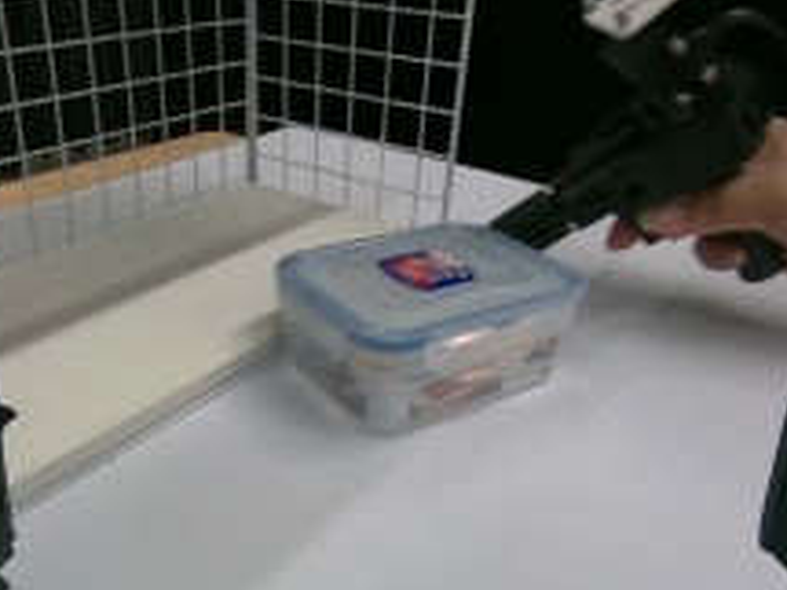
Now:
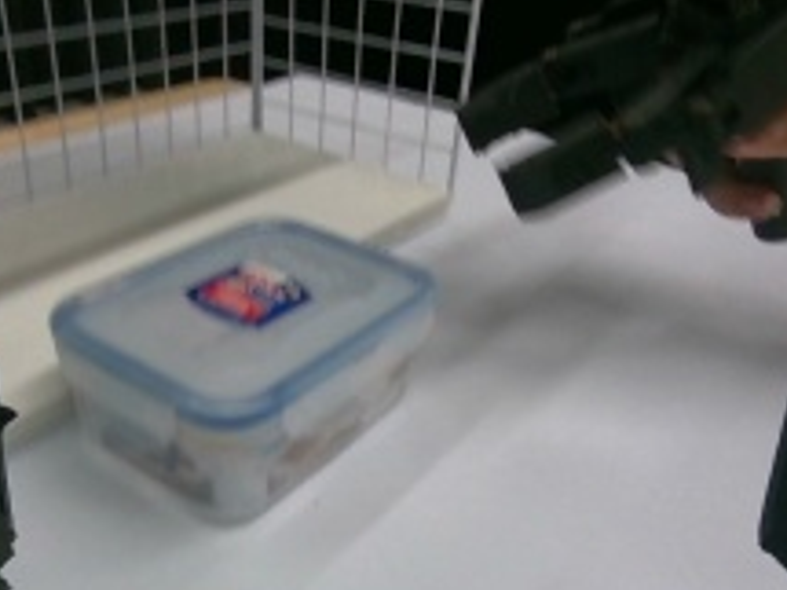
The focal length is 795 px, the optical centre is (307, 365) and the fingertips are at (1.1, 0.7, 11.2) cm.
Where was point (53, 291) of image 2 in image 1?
[63, 344]
